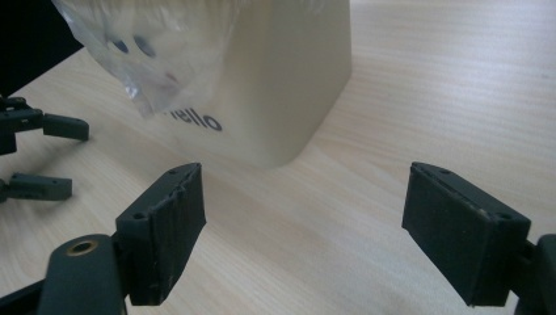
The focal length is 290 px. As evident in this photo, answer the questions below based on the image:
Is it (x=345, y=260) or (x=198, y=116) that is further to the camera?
(x=198, y=116)

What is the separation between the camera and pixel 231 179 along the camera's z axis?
0.220 metres

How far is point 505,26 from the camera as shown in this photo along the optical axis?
241 millimetres

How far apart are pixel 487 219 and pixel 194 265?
16.6 centimetres

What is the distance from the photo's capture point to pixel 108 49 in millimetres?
164

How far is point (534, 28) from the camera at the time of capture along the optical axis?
0.231 m

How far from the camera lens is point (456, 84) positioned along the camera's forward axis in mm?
216

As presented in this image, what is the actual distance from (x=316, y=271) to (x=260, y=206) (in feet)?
0.191

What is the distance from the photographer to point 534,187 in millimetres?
156

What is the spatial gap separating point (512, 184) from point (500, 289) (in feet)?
0.406

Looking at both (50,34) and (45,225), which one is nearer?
(45,225)

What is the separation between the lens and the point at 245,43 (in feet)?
0.456

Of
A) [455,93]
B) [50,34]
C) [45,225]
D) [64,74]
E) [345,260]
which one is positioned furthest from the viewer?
[50,34]

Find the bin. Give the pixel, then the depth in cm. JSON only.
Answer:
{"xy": [289, 85], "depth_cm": 17.7}

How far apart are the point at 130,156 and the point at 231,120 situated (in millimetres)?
150

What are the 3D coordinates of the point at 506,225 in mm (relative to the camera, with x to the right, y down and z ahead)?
(51, 15, 62)

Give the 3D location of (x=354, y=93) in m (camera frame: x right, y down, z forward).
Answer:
(0.065, -0.054, 0.240)

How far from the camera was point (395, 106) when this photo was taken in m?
0.219
